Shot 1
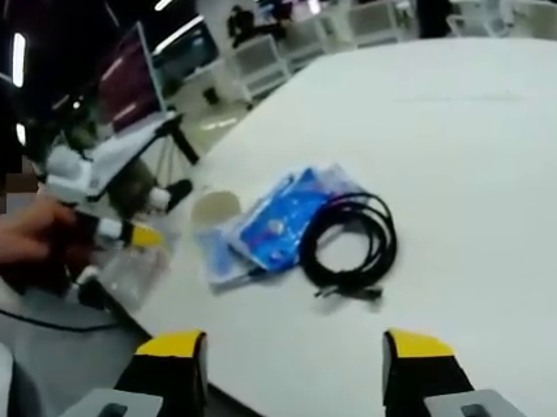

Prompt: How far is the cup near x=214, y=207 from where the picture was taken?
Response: 39.2cm

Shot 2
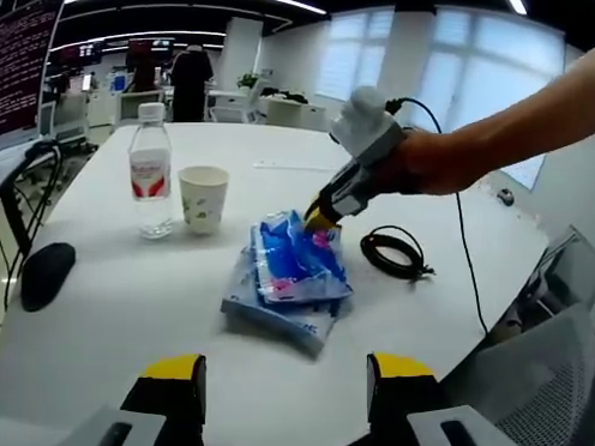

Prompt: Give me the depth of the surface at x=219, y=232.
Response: 34.6cm

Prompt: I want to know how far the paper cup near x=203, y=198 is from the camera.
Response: 29.6cm

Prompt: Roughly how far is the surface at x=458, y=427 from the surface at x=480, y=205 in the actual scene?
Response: 117.9cm

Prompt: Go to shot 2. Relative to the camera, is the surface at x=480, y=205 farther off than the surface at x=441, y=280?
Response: yes

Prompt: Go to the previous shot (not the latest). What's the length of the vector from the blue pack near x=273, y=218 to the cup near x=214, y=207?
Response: 10.5cm

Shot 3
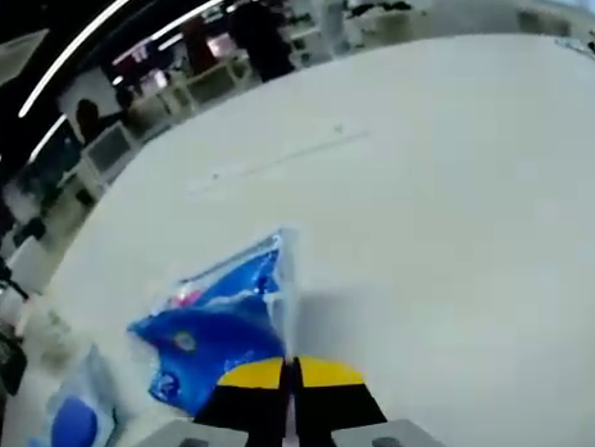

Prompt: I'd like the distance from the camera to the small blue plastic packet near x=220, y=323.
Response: 13.2cm

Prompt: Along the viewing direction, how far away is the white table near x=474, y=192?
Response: 20.6cm

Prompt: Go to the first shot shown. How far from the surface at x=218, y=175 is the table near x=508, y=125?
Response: 55.3cm

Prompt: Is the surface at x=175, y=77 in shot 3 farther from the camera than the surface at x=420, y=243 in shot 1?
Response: yes

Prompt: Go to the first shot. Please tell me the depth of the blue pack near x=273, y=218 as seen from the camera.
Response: 33.3cm

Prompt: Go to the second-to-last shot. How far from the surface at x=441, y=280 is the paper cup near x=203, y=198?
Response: 37.8cm

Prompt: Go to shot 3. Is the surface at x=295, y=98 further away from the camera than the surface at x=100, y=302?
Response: yes

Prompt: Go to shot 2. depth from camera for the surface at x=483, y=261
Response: 45.8cm

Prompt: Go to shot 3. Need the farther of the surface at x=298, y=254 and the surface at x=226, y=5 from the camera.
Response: the surface at x=226, y=5

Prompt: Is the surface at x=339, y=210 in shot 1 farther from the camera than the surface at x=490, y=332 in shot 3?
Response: yes

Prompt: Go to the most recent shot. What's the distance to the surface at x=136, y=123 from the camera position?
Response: 237.5cm

